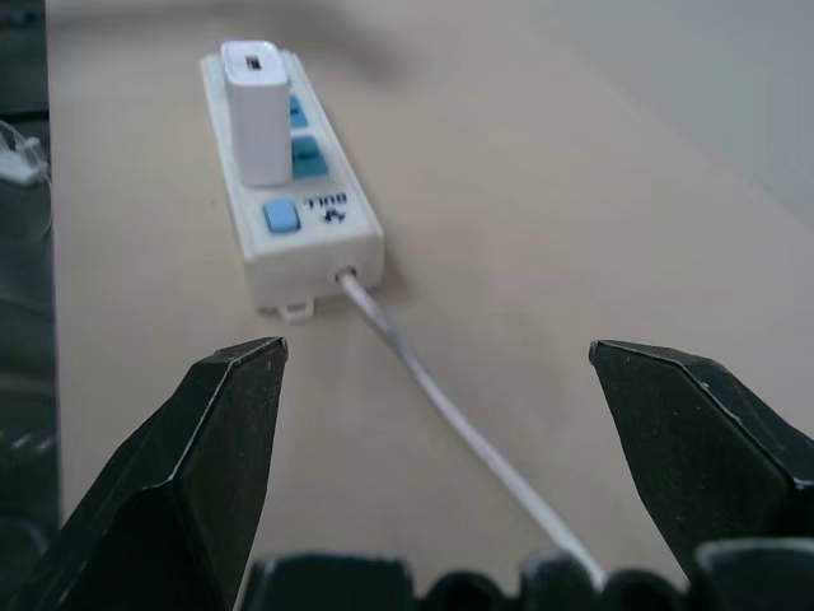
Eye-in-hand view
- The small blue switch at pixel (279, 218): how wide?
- ~1.4 centimetres
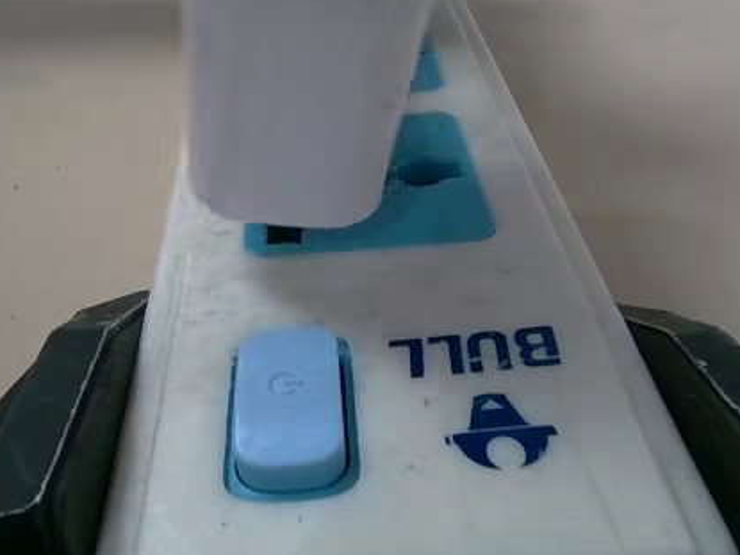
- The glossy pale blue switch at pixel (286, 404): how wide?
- ~1.1 centimetres
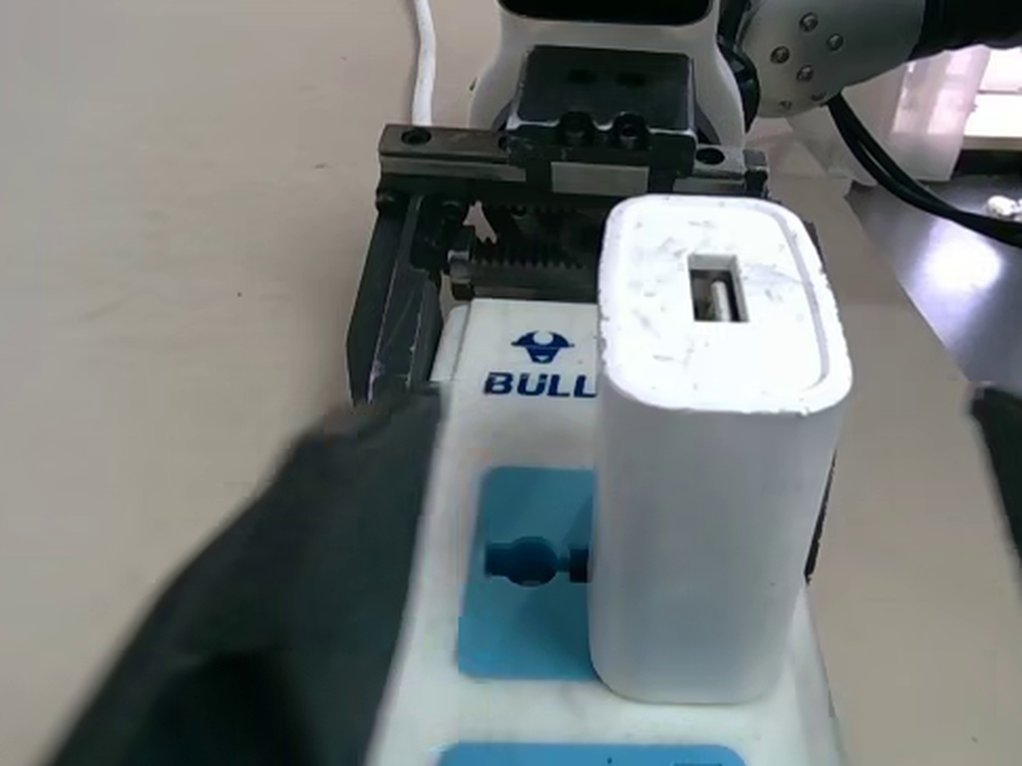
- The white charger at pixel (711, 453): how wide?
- ~2.4 centimetres
